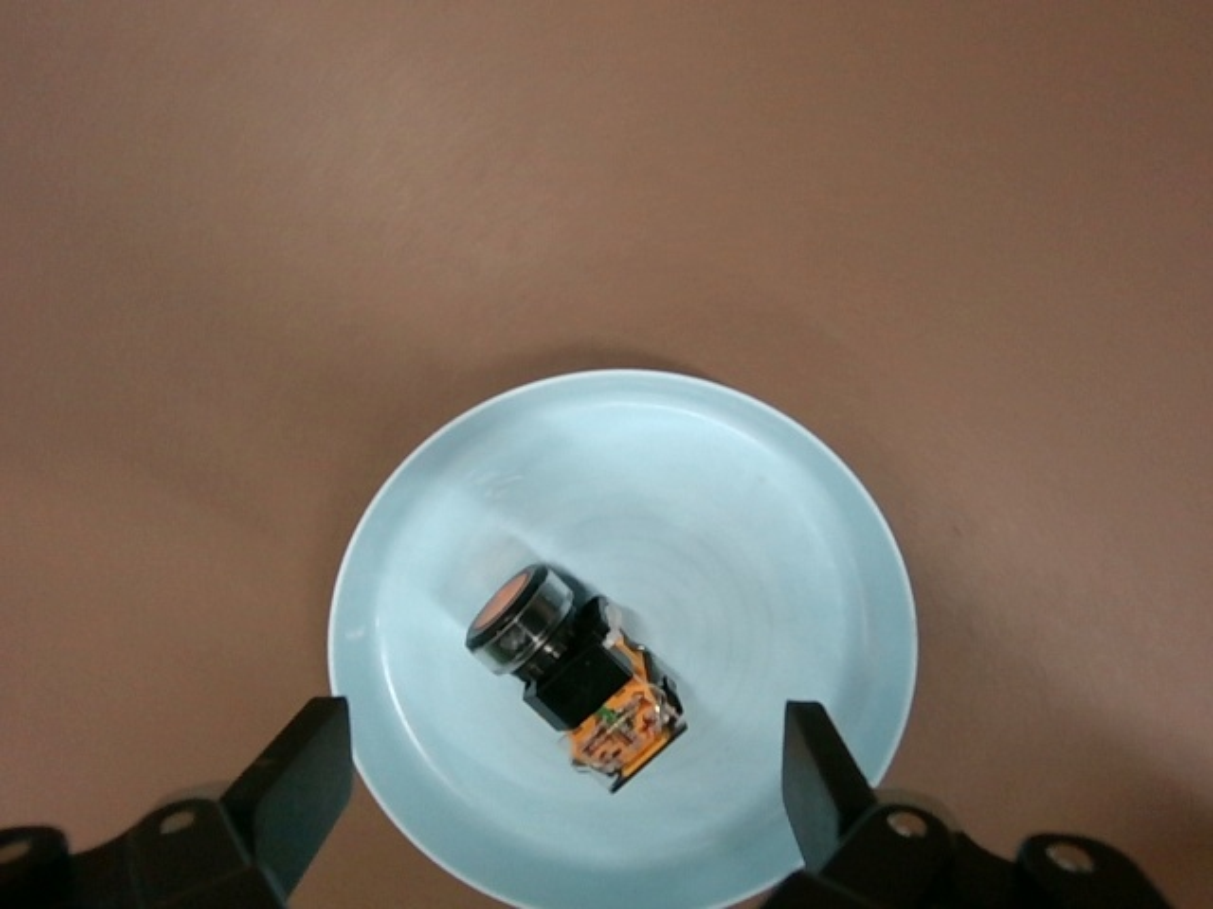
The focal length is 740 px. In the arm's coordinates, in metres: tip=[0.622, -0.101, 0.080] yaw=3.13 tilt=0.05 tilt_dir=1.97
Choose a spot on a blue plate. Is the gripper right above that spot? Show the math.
Blue plate: pixel (747, 557)
Going straight down, the gripper lands at: (574, 646)
Offset right in the picture ~ 0.057 m
Offset up in the picture ~ 0.019 m
Picture right, in the arm's axes = (cos(yaw), sin(yaw)) = (cos(3.13), sin(3.13)) = (-1.000, 0.012)
Picture up, in the arm's axes = (-sin(yaw), cos(yaw)) = (-0.012, -1.000)
Move = offset right * picture right + offset up * picture up = 0.057 * (-1.000, 0.012) + 0.019 * (-0.012, -1.000) = (-0.057, -0.018) m
New position = tip + move = (0.622, -0.101) + (-0.057, -0.018) = (0.565, -0.119) m
Distance to move = sqrt((-0.057)**2 + (-0.018)**2) = 0.060 m
Lined up (within 0.02 m)? 0.060 >= 0.02, so no
